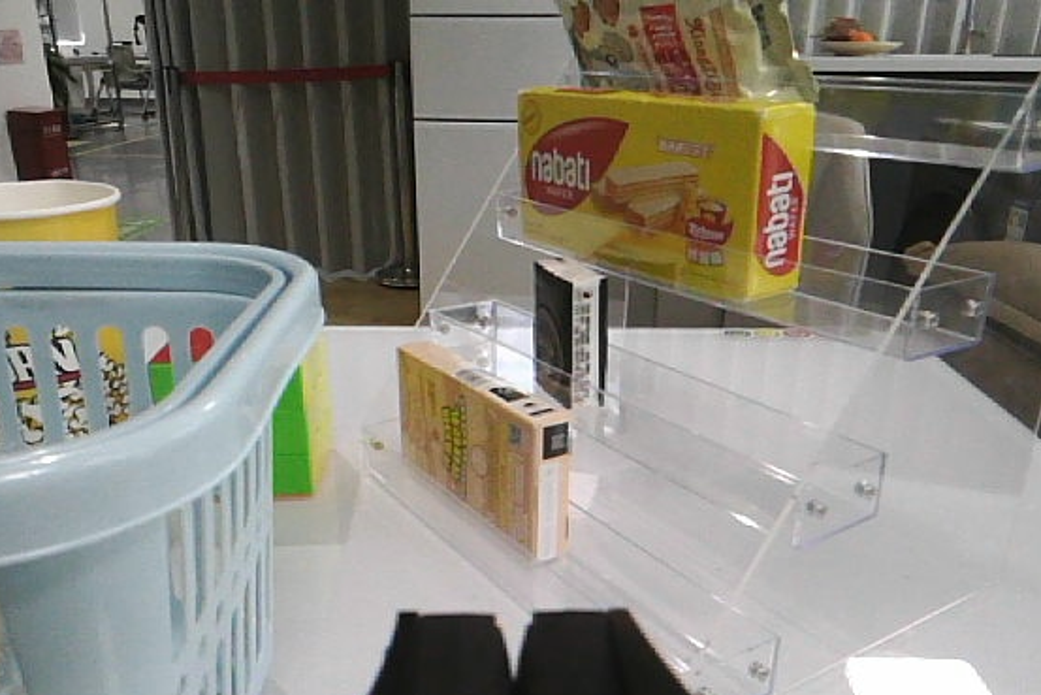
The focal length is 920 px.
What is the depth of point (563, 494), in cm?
49.3
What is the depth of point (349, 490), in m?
0.588
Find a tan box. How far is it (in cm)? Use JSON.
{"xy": [492, 441], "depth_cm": 50.7}
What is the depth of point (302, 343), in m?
0.313
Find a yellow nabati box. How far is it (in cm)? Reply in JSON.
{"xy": [680, 189], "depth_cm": 47.2}
